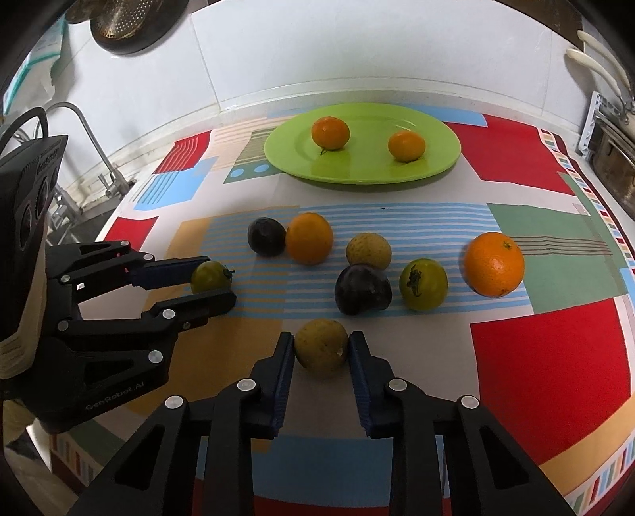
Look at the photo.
Input: Of the spot at [519, 189] and the spot at [517, 337], which is a longer way from the camera?
Output: the spot at [519, 189]
Input: Is the distance from the camera to the spot at [500, 239] smaller than the distance from the camera to the spot at [427, 169]? (Y/N)
Output: Y
Input: Which of these is closer to the viewer: the spot at [373, 402] or the spot at [169, 305]?
Output: the spot at [373, 402]
Input: Tell me if the spot at [454, 273] is nearer to the camera than 7.5 centimetres. (Y/N)
Output: N
